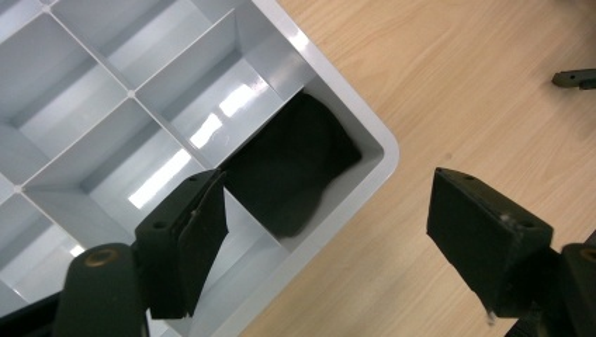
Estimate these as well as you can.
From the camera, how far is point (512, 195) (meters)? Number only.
0.267
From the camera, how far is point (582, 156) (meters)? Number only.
0.282
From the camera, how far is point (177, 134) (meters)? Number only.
0.197
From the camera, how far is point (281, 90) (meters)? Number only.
0.215
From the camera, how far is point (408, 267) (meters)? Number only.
0.248
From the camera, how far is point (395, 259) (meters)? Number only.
0.246
